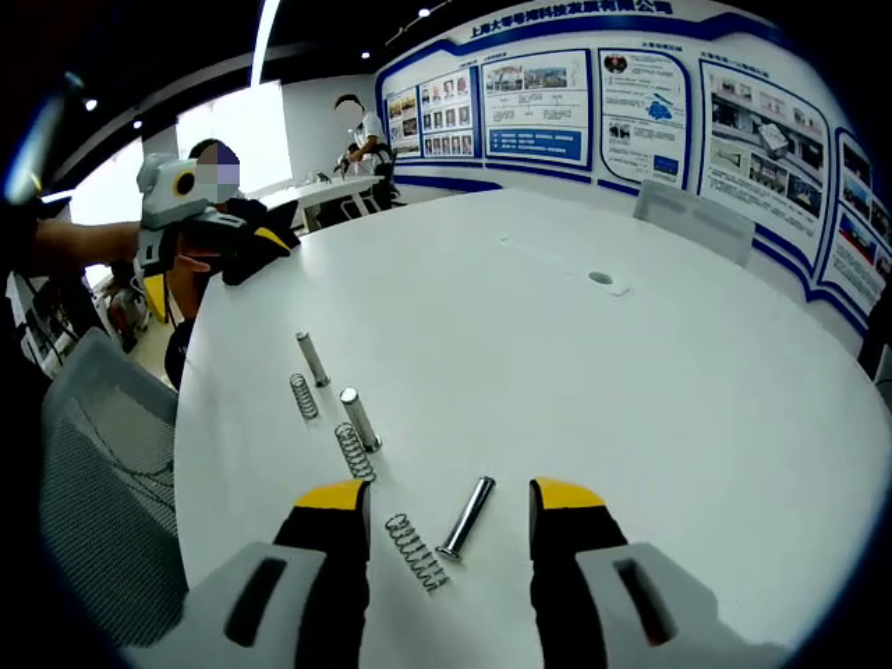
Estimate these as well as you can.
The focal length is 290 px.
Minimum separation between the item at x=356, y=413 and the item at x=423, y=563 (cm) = 5
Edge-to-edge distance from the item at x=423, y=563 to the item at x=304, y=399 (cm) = 11
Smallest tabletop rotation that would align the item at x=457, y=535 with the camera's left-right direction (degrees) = 66
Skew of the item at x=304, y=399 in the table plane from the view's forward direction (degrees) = 36
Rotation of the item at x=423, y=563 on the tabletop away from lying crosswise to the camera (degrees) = 55
